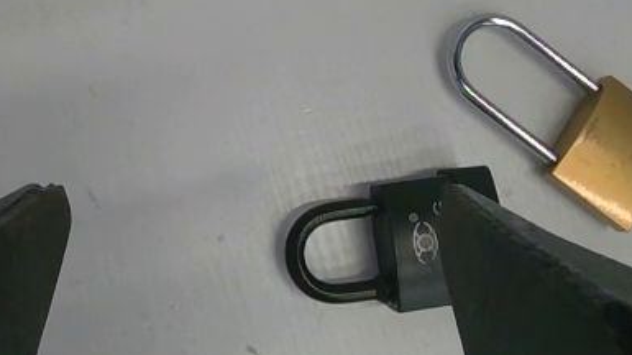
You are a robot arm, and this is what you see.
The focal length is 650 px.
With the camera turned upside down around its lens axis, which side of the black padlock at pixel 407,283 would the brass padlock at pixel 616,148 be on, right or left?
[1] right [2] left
2
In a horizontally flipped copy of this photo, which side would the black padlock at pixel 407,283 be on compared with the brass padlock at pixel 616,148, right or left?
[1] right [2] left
1
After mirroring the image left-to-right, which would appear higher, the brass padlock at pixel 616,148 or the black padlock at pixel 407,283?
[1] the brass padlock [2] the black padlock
1
